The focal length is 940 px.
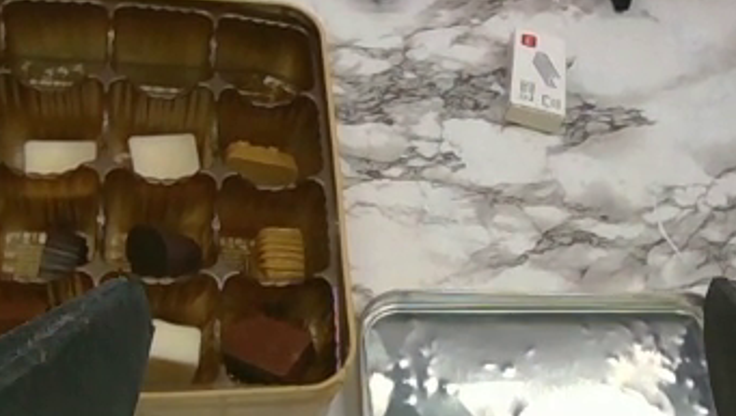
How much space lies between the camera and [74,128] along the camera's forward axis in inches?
15.70

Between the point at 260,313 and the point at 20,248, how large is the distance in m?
0.098

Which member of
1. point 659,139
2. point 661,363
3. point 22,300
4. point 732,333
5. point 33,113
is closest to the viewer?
point 732,333

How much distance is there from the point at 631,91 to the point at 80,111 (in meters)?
0.296

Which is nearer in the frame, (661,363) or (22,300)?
(22,300)

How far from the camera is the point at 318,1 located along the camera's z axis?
504mm

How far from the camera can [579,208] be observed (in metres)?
0.471

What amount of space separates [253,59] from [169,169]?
6.7 centimetres

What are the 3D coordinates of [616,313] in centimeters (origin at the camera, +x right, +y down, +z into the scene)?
(12.0, 5.1, 44.2)

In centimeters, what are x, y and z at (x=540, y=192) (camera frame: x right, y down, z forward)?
(8.9, -0.8, 47.0)

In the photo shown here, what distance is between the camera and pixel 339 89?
47.6cm

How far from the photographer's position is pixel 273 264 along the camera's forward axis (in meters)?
0.385

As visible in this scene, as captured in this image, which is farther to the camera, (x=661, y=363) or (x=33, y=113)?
(x=661, y=363)

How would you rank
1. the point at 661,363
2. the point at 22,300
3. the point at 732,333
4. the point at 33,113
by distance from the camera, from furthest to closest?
the point at 661,363 > the point at 33,113 > the point at 22,300 > the point at 732,333

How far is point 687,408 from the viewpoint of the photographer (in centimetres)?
42.3

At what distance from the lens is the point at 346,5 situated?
19.89 inches

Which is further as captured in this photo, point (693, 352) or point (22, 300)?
point (693, 352)

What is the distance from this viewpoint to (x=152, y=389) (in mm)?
350

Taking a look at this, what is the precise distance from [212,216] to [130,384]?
9.54 inches

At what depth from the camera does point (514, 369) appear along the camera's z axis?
415mm

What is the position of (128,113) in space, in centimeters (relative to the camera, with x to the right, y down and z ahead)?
(-9.8, -4.0, 40.0)

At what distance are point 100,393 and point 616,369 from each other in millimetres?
334

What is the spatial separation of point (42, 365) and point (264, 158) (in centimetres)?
29.9
